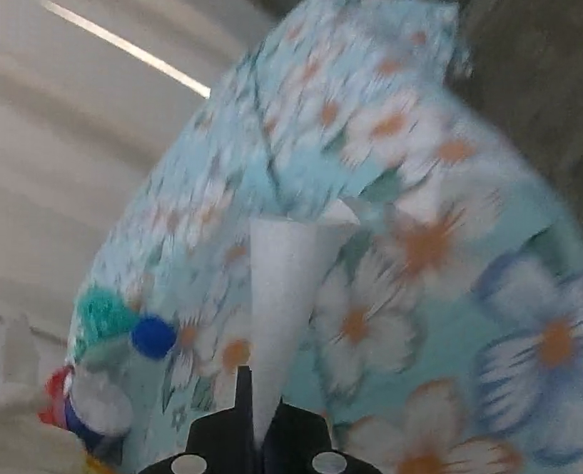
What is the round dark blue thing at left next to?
a green object
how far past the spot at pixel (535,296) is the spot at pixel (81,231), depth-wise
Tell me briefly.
It's 121.0 cm farther away.
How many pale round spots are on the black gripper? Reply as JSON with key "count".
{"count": 2}
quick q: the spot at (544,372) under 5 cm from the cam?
no
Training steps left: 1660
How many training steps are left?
There are 1660 training steps left.
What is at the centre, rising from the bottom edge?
It is a long, pale whitish strip with a bent top.
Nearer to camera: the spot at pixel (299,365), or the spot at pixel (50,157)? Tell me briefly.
The spot at pixel (299,365) is the nearer one.
